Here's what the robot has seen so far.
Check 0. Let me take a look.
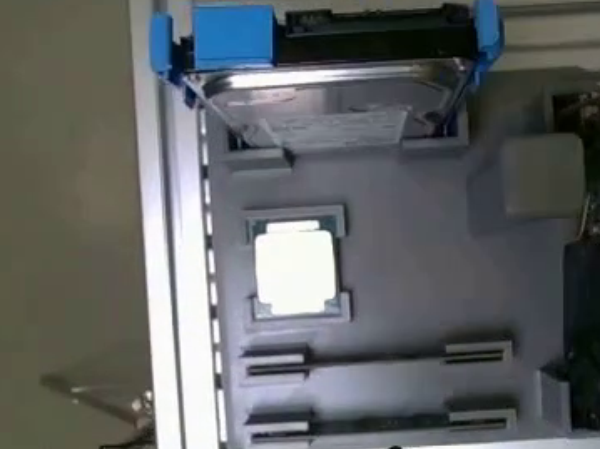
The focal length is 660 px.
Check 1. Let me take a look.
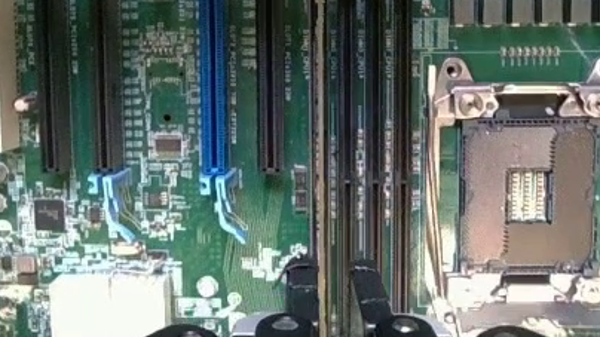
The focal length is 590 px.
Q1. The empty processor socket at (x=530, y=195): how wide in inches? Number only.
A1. 1.9

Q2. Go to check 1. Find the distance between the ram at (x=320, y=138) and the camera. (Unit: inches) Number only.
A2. 8.6

